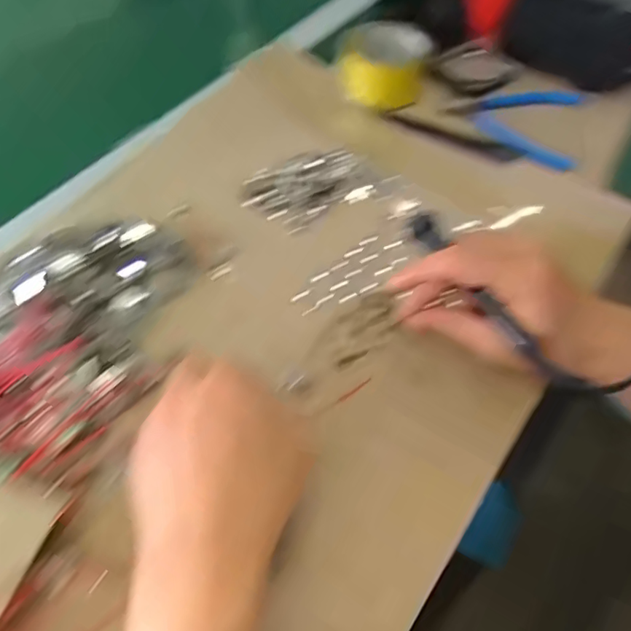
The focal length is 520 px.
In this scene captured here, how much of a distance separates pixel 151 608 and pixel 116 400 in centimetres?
15.3

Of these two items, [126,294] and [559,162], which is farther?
[559,162]

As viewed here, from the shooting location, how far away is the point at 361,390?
0.364 m

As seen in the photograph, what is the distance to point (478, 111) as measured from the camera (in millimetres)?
547

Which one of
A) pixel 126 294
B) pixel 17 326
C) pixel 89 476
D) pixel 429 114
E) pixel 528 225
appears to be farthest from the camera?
pixel 429 114

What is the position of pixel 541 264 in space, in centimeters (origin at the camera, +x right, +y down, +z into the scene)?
(14.3, -3.2, 33.2)

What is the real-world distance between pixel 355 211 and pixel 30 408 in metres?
0.291

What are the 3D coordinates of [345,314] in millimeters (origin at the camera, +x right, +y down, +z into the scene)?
(23, -1, 402)

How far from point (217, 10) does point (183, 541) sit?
3.847ft

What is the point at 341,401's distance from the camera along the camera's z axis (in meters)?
0.362

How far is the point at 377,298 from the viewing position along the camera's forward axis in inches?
16.16

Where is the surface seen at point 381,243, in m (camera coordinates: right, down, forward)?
(0.055, -0.060, 0.441)

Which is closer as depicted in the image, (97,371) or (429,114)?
(97,371)

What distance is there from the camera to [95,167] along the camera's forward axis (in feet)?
1.526

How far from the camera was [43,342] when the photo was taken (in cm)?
35.8

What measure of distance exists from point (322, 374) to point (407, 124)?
296mm

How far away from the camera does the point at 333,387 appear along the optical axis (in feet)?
1.200

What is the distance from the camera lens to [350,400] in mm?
362

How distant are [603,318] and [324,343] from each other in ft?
0.607

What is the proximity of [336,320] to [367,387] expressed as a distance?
0.061 metres

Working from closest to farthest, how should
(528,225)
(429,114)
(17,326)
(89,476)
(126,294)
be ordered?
(89,476) < (17,326) < (126,294) < (528,225) < (429,114)

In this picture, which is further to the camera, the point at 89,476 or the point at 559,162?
the point at 559,162

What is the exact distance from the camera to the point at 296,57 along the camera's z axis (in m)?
0.526
